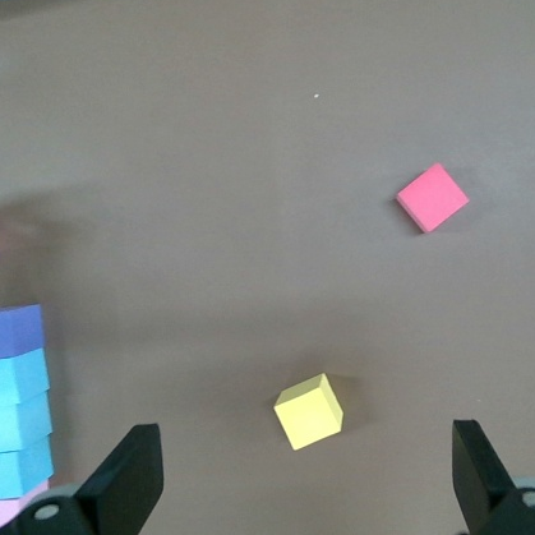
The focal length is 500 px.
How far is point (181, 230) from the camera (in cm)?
65.9
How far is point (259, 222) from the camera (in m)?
0.651
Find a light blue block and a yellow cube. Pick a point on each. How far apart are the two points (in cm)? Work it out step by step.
Light blue block: at (3, 428), depth ~ 62.4 cm
Yellow cube: at (307, 407), depth ~ 59.5 cm
Difference in the image plane ~ 39.2 cm
Depth difference = 62.4 - 59.5 = 2.9 cm
Distance = sqrt(difference in the image plane**2 + depth difference**2) = sqrt(39.2**2 + 2.9**2) = 39.3 cm
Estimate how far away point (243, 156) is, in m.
0.649
